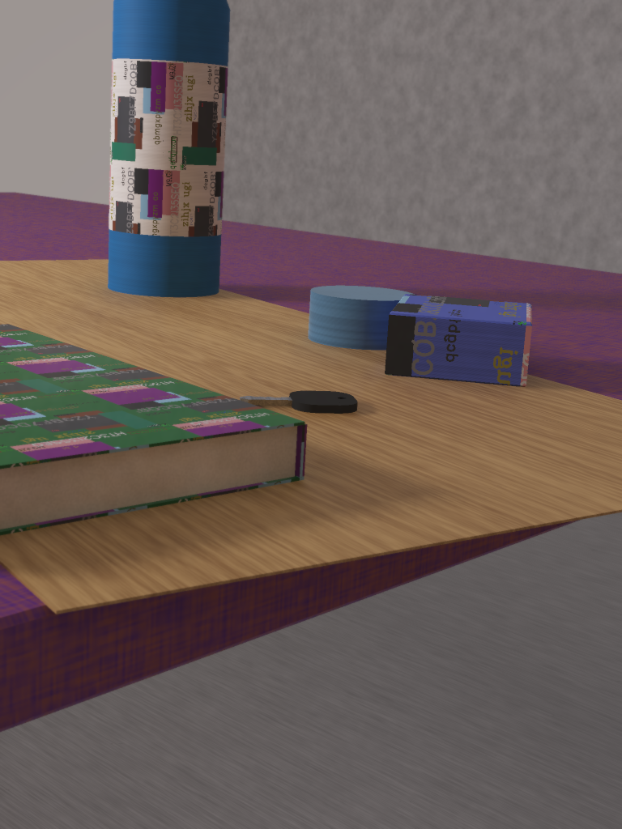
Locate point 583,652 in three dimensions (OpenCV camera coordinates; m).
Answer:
(0.463, 0.405, 2.099)

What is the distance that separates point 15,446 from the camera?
356 mm

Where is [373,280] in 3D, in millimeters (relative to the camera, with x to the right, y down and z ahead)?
(50, -106, 976)

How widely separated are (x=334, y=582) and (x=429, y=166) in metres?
4.564

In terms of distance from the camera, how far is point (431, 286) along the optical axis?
0.961 m

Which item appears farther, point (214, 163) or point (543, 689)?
point (543, 689)

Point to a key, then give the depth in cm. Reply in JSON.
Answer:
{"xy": [310, 401], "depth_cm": 51.3}

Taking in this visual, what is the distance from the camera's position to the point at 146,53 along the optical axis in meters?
0.779

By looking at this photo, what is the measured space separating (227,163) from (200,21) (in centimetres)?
509.9

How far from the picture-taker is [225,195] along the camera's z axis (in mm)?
5819

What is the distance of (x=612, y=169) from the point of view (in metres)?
4.163

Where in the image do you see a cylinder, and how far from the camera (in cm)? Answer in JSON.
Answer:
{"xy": [351, 316], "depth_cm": 65.8}

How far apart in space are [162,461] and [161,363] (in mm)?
225

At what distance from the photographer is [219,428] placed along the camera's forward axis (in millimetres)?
391

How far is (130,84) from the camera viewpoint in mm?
788

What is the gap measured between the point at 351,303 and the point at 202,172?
0.200 meters

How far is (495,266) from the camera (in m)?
1.133

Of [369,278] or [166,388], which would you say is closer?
[166,388]
